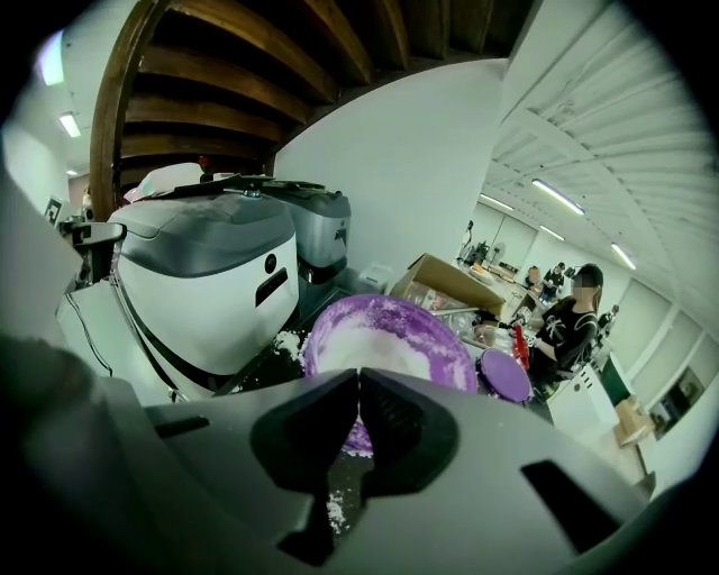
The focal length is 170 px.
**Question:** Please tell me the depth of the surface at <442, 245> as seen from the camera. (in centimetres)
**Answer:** 119.8 cm

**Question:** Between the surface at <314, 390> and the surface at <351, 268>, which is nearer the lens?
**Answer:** The surface at <314, 390>

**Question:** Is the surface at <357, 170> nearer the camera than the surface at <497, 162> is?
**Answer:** Yes

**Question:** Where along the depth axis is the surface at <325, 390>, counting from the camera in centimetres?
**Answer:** 7.2 cm

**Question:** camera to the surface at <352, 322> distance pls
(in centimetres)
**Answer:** 21.8 cm

